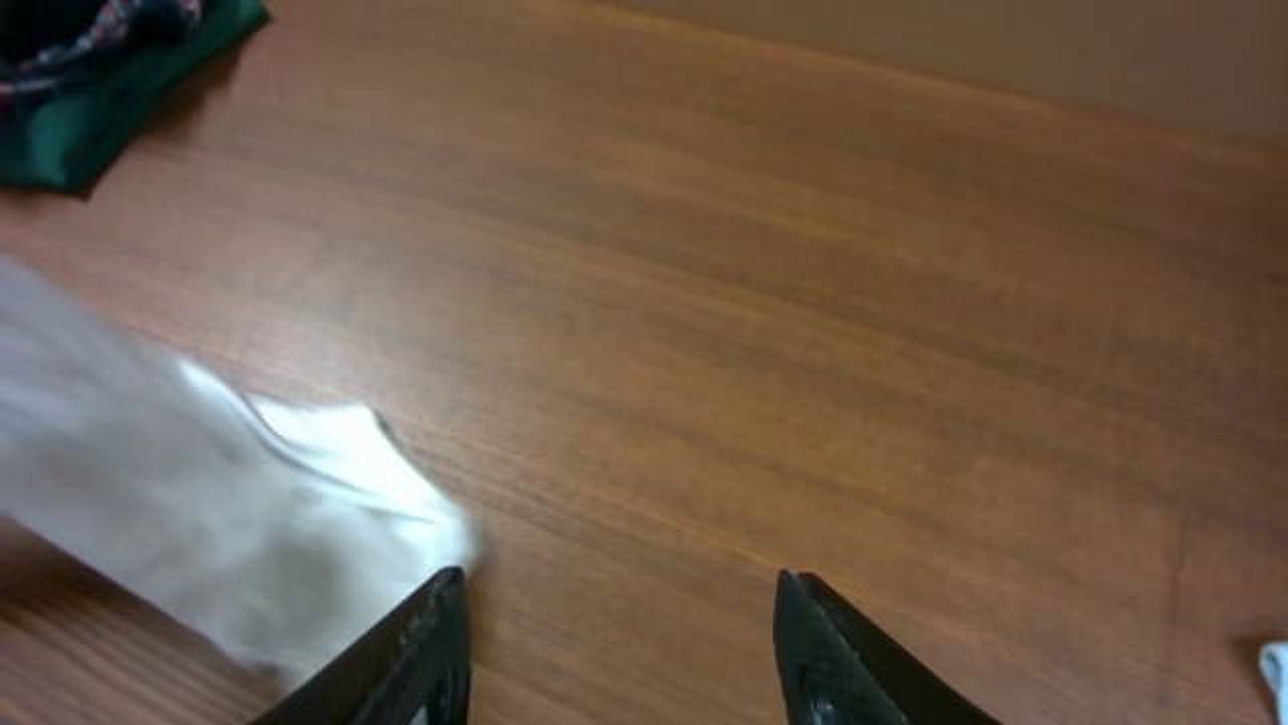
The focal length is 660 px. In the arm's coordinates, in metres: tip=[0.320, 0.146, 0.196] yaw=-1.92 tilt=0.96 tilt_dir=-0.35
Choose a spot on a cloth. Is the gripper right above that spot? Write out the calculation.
Cloth: pixel (244, 502)
Going straight down, the gripper lands at: (637, 692)
Error right in the image ≈ -0.194 m
Error up in the image ≈ 0.082 m
Image right, in the arm's axes = (cos(yaw), sin(yaw)) = (cos(-1.92), sin(-1.92)) = (-0.342, -0.940)
Image up, in the arm's axes = (-sin(yaw), cos(yaw)) = (0.940, -0.342)
Move = error right * image right + error up * image up = -0.194 * (-0.342, -0.940) + 0.082 * (0.940, -0.342) = (0.143, 0.154) m
New position = tip + move = (0.320, 0.146) + (0.143, 0.154) = (0.463, 0.300) m
Distance to move = sqrt(0.143^2 + 0.154^2) = 0.210 m
Lined up (within 0.02 m)? 0.210 >= 0.02, so no
